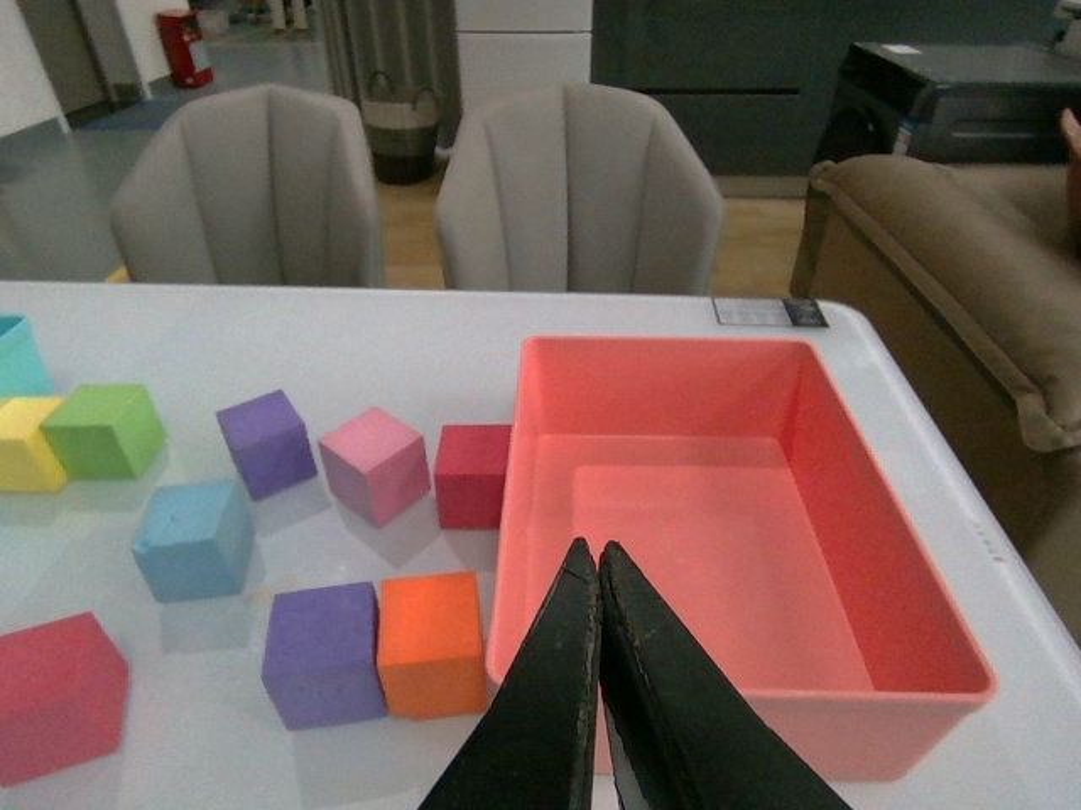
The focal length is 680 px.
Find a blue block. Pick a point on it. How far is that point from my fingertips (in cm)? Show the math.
Where the fingertips would meet: at (594, 564), depth ≈ 10.0 cm
Blue block: at (196, 532), depth ≈ 45.4 cm
Ahead = object depth - fingertip depth = 45.4 - 10.0 = 35.4 cm
Right of the fingertips ≈ -24.2 cm
Down from the fingertips ≈ 5.9 cm
Straight-line distance = √(ahead² + right² + down²) = √(35.4² + (-24.2)² + 5.9²) = 43.3 cm
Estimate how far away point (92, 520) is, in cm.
54.8
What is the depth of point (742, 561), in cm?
50.8
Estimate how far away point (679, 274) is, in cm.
106.3
